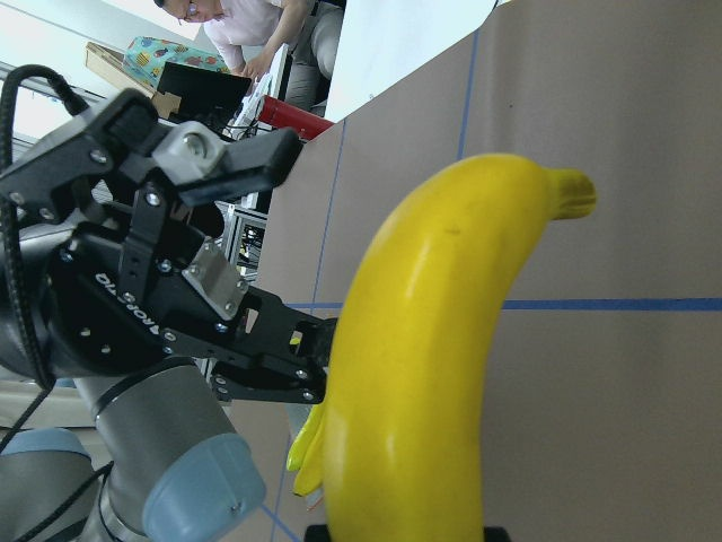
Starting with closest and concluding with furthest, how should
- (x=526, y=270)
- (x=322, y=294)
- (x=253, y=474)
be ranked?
(x=253, y=474), (x=526, y=270), (x=322, y=294)

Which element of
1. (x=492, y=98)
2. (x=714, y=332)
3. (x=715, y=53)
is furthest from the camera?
(x=492, y=98)

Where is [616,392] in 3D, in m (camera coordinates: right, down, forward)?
(0.215, 0.104, 0.439)

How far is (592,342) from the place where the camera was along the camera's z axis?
18.44 inches

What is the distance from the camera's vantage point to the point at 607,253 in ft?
1.56

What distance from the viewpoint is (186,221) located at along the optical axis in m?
0.20

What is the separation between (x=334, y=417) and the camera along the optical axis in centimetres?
10.4

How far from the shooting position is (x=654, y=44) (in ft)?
1.58

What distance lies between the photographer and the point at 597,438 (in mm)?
445

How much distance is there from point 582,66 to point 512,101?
0.10 meters

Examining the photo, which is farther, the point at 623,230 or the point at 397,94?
the point at 397,94

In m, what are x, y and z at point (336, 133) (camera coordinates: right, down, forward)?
(-0.053, -0.290, 1.115)

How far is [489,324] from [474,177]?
0.03 metres

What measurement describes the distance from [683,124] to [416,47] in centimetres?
76.3

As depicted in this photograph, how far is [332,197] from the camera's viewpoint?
1.06 m

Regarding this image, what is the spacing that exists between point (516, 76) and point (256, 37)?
78.46 inches

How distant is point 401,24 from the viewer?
47.02 inches

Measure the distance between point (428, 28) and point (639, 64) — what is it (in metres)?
0.67

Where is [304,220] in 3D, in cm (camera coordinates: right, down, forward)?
(-12.9, -10.9, 117.0)

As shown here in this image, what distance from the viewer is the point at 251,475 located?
0.34m

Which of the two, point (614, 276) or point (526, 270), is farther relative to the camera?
point (526, 270)

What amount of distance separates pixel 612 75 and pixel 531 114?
0.338 feet

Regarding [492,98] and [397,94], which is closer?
[492,98]
